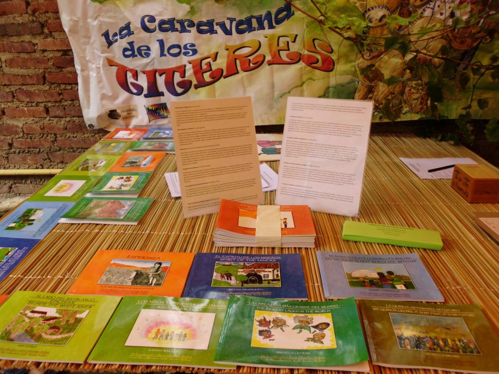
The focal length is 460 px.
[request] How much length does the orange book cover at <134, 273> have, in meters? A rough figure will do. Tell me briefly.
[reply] 0.22 m end to end.
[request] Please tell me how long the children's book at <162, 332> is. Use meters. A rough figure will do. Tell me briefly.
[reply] Around 0.20 m long.
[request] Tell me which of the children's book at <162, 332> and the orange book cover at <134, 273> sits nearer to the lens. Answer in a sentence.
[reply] I'd say the children's book.
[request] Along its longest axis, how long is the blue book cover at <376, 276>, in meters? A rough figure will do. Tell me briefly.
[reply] Roughly 0.22 m at its longest.
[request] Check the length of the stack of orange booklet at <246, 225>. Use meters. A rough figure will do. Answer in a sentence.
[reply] I'd guess 0.21 m.
